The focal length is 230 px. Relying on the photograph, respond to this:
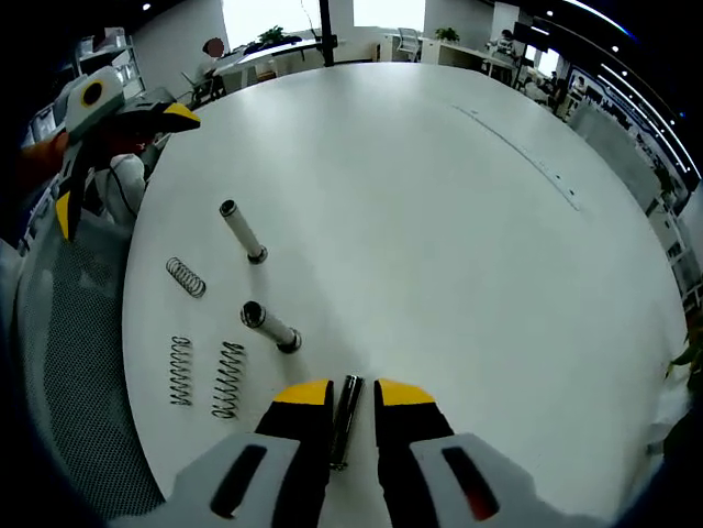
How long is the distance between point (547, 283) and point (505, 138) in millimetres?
275

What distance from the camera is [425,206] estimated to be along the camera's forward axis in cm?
19.6

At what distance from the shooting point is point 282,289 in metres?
0.161

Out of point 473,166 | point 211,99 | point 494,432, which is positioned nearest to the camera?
point 494,432

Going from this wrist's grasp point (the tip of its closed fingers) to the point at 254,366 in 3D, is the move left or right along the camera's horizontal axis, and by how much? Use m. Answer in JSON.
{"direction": "left", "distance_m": 0.071}

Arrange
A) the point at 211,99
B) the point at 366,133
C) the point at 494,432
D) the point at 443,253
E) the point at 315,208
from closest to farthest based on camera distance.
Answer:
1. the point at 494,432
2. the point at 443,253
3. the point at 315,208
4. the point at 366,133
5. the point at 211,99

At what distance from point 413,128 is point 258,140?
21.8 cm

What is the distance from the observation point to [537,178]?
0.229 m

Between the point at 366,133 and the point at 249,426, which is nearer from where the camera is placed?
the point at 249,426

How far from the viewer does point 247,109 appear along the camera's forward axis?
0.347m

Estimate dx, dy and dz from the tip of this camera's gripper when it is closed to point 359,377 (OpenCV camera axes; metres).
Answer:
(-0.001, 0.001, 0.003)

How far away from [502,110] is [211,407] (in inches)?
27.03

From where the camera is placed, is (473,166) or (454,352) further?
(473,166)

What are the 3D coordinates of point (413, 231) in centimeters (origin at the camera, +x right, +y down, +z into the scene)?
(4.7, -3.4, 18.3)

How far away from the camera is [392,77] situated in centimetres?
42.1

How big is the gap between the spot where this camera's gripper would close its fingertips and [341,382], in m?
0.015

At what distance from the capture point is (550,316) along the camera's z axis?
142mm

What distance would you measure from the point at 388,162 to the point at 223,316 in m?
0.216

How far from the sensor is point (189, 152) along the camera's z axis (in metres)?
0.282

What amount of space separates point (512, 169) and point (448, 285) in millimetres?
214

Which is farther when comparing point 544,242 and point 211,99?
point 211,99

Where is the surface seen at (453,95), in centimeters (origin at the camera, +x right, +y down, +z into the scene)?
(21.7, -39.5, 37.0)

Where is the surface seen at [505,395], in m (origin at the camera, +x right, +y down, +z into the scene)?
(0.104, 0.084, 0.119)

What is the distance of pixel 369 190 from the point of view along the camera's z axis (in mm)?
206

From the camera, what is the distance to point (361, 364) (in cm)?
13.6

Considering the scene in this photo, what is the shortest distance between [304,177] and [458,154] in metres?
0.188

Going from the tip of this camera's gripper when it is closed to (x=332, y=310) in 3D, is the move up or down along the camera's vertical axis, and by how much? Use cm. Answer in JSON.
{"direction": "up", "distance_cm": 3.7}
